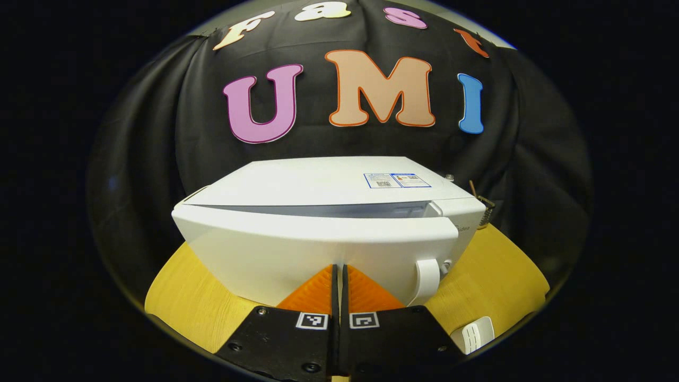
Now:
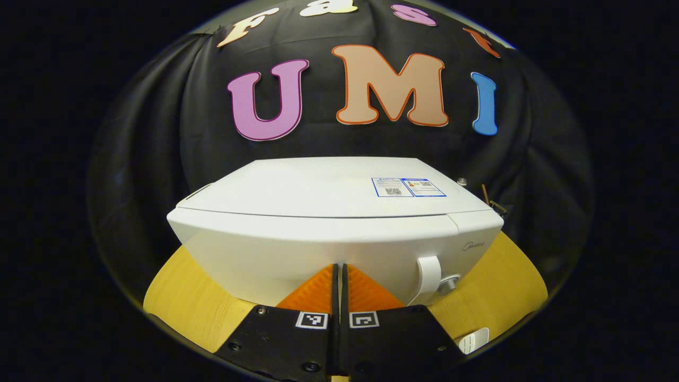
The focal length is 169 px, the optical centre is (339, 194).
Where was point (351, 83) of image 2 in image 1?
[343, 87]
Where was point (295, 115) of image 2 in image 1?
[290, 118]
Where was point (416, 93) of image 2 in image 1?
[404, 95]
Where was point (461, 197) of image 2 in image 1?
[445, 187]
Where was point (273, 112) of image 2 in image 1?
[269, 115]
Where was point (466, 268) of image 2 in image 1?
[456, 255]
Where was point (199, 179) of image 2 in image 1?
[195, 182]
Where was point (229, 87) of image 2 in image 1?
[225, 90]
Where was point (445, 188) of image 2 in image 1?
[430, 180]
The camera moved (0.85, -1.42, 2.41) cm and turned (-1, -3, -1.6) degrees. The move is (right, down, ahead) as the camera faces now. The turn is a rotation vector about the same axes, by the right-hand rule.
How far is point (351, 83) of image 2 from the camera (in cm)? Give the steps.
Same point in image 1: (343, 87)
Lens distortion: too large to triangulate
Estimated depth ~ 38.0 cm
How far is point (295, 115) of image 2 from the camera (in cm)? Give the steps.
Same point in image 1: (290, 118)
Lens distortion: too large to triangulate
Estimated depth ~ 45.0 cm
